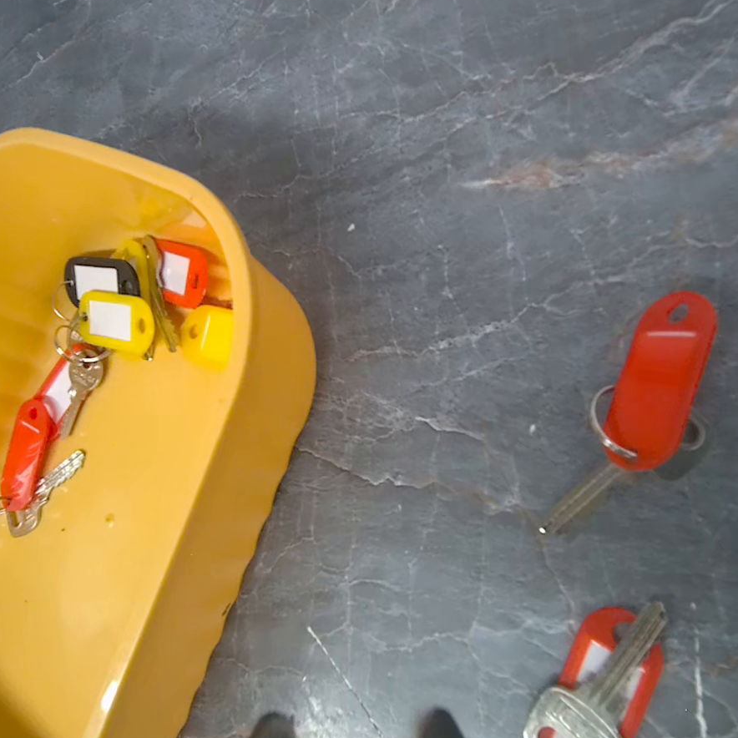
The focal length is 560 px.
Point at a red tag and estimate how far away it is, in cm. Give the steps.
Position in the image: (657, 385)
Endpoints: (623, 369), (696, 392)
Size in pixels = sqrt((696 - 623)^2 + (392 - 369)^2) = 77 px
Physical size ≈ 2.0 cm
Depth = focal length * physical size / size in pixels = 560 * 2.0 / 77 = 14.5 cm
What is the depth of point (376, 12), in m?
0.223
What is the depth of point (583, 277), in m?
0.176
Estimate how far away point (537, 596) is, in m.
0.169
